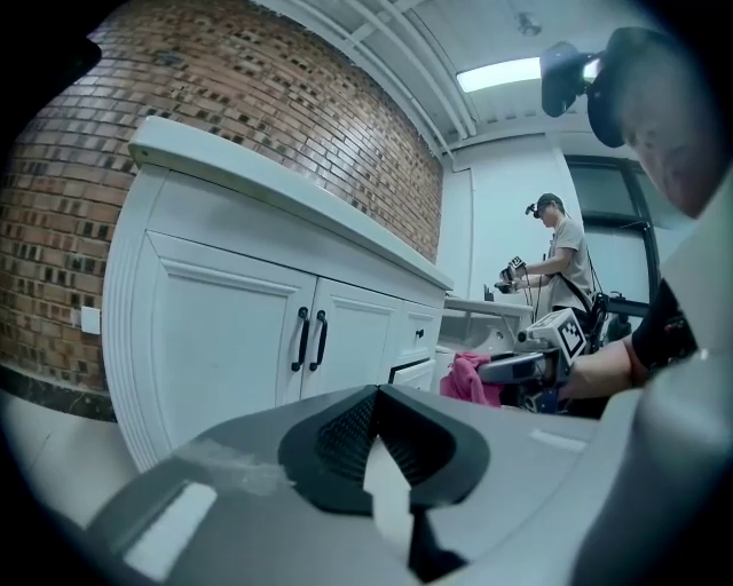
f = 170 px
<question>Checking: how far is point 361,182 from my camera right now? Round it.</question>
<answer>about 95cm</answer>
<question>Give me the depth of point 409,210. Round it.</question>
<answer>about 134cm</answer>
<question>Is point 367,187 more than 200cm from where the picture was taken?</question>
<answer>no</answer>
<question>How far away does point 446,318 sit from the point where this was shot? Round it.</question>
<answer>about 153cm</answer>
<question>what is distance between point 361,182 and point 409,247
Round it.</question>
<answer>about 76cm</answer>
